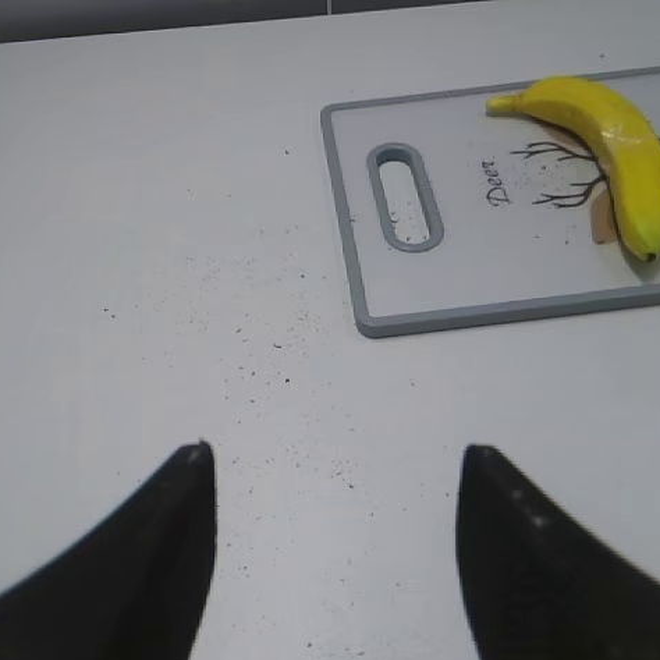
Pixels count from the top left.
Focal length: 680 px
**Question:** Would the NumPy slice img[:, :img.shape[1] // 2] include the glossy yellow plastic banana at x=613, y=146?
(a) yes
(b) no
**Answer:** (b) no

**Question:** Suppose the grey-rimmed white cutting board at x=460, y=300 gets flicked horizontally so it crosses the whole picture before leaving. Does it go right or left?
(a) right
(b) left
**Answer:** (b) left

